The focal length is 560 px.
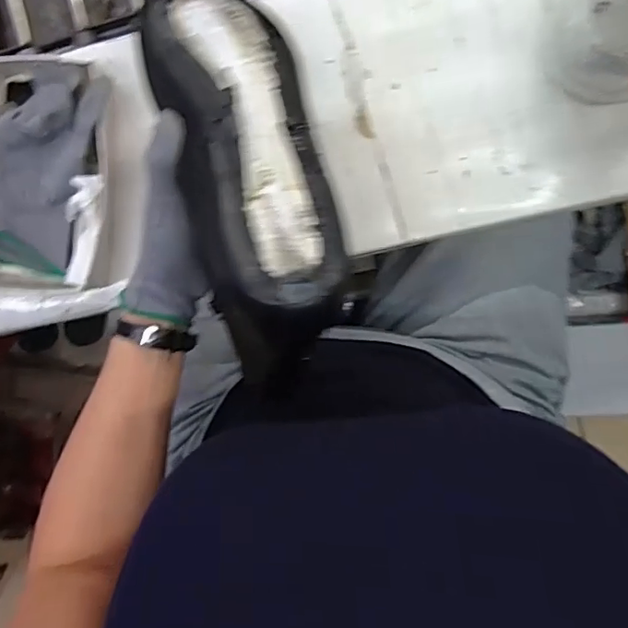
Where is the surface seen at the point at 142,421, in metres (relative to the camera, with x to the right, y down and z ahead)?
(-0.115, 0.068, 0.368)

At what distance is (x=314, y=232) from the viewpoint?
0.275m

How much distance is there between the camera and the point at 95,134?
395 mm

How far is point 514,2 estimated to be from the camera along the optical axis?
448mm

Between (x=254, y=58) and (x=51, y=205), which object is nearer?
(x=254, y=58)

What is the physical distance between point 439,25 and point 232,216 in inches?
11.65

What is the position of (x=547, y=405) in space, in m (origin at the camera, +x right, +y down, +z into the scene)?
(0.202, 0.073, 0.565)

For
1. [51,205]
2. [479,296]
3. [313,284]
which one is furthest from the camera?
[479,296]

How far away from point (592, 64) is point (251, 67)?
0.865ft

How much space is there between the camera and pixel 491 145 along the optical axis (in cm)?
46.0

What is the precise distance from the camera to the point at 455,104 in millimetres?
457

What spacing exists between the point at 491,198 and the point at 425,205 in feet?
0.165

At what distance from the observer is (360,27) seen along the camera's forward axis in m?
0.445

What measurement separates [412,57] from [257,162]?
24.1 centimetres

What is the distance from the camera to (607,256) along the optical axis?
40.06 inches

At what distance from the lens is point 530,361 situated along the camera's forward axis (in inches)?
22.08

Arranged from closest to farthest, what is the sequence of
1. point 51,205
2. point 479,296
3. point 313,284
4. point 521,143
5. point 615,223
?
point 313,284
point 51,205
point 521,143
point 479,296
point 615,223

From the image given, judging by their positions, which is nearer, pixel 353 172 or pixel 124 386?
pixel 124 386

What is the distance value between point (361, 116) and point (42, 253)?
28.3cm

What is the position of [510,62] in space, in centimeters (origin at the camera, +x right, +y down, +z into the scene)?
(15.3, -20.5, 45.2)

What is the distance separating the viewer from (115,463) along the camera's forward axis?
358 millimetres

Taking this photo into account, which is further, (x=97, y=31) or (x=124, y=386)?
(x=97, y=31)

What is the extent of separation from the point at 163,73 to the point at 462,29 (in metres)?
0.266
